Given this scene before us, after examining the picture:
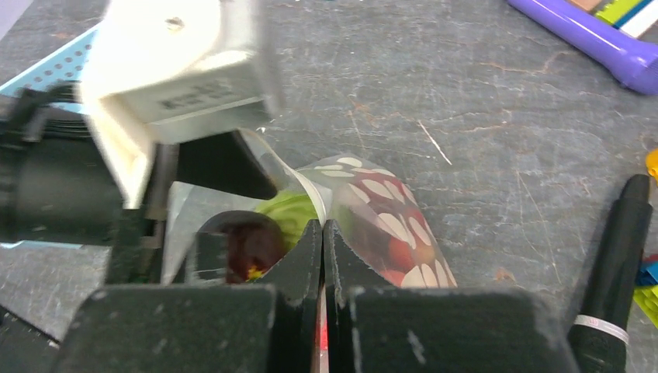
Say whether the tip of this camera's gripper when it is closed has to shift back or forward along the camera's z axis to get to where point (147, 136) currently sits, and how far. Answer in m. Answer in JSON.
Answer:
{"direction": "back", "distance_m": 0.042}

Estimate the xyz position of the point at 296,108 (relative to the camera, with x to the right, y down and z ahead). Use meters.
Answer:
(-0.042, -0.106, 0.448)

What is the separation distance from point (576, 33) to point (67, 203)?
52.5 cm

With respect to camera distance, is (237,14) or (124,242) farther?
(124,242)

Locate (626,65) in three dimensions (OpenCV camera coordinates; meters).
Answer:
(0.337, -0.137, 0.375)

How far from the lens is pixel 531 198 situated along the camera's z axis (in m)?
0.373

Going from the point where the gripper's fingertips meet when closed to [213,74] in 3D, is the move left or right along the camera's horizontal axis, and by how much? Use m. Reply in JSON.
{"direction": "left", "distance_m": 0.028}

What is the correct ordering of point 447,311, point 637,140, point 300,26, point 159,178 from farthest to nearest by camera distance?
point 300,26 > point 637,140 > point 159,178 > point 447,311

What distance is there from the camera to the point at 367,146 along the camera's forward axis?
417 mm

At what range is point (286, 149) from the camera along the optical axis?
0.429 m

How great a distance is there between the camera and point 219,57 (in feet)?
0.277

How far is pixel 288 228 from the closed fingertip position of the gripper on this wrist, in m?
0.116

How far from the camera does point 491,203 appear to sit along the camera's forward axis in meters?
0.377

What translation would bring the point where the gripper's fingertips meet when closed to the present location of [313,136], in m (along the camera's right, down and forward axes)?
(-0.017, -0.083, 0.282)

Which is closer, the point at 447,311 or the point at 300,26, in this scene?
the point at 447,311

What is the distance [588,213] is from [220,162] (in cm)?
38.4

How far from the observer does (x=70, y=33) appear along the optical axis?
54.7cm

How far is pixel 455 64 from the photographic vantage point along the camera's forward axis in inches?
17.30

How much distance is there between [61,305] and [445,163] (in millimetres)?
491

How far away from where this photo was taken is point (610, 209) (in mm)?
359

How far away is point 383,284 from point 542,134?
1.345 ft

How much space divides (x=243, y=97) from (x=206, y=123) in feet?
0.059

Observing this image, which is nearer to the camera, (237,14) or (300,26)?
(237,14)

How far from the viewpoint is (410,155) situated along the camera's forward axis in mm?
406

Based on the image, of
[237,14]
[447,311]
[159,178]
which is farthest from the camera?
[159,178]

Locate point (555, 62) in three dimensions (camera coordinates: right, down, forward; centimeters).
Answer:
(29.1, -15.9, 42.3)

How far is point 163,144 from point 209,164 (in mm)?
99
